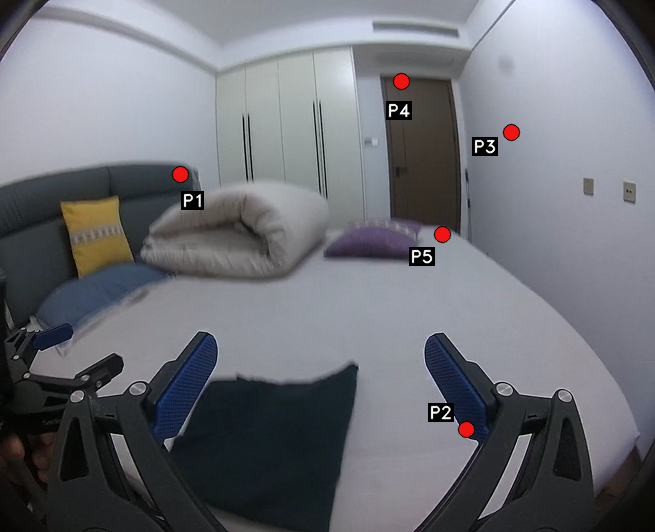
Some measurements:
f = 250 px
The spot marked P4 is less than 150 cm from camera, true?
no
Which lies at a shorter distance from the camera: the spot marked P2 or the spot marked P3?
spot marked P2
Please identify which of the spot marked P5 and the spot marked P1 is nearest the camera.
spot marked P5
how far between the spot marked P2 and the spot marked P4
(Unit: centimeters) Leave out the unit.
333
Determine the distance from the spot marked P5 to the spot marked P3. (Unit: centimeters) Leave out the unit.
141
